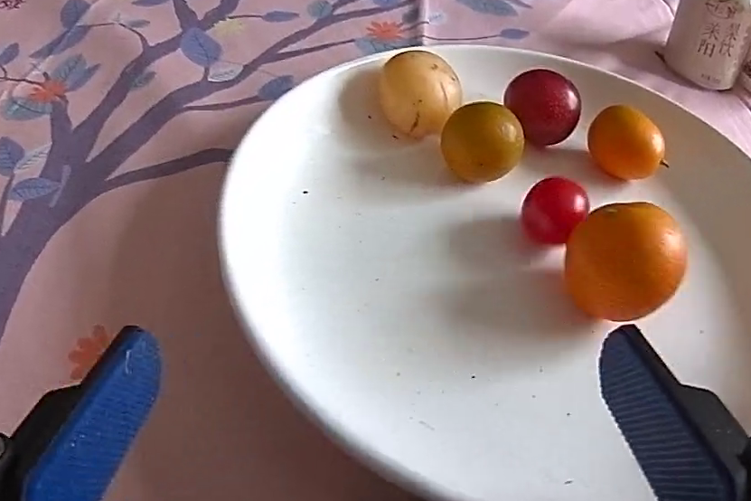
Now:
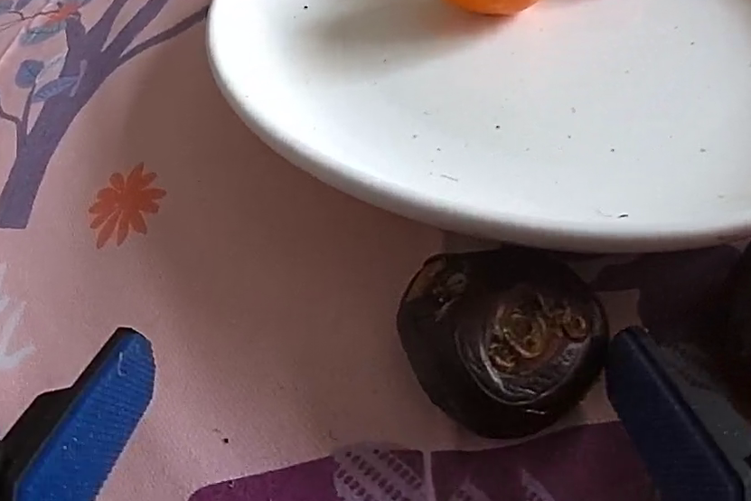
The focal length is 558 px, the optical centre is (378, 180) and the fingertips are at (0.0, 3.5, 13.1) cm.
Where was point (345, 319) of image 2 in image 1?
out of view
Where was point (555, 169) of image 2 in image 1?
[516, 427]
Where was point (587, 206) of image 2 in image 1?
[540, 470]
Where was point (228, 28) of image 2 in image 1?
[236, 206]
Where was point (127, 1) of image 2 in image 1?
[119, 106]
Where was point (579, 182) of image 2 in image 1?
[535, 443]
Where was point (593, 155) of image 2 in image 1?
[551, 418]
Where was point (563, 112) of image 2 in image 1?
[532, 369]
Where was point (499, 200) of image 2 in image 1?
[466, 464]
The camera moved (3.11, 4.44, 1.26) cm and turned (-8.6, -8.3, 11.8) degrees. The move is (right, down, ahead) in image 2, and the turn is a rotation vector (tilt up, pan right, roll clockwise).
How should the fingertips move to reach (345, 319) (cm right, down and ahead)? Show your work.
Same point in image 1: out of view, so can't triangulate
Depth ≈ 14.1 cm
Right of the camera = (x − centre x) × depth / focal length = (345 − 378) × 14.1 / 558 = -0.8 cm
Down from the camera = (y − centre y) × depth / focal length = (319 − 180) × 14.1 / 558 = 3.5 cm
Offset = (right, down, depth) − fingertips = (-0.8, 3.5, 14.1) − (0.0, 3.5, 13.1) = (-0.8, 0.0, 1.0) cm
Between the fingers? maybe
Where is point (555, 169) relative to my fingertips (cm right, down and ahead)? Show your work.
Same point in image 1: (516, 427)
Lens distortion: too large to triangulate
Depth ≈ 14.9 cm
Right of the camera ≈ 4.9 cm
Down from the camera ≈ -0.3 cm
Offset = (right, down, depth) − fingertips = (4.9, -0.3, 14.9) − (0.0, 3.5, 13.1) = (4.9, -3.8, 1.8) cm
Between the fingers? no
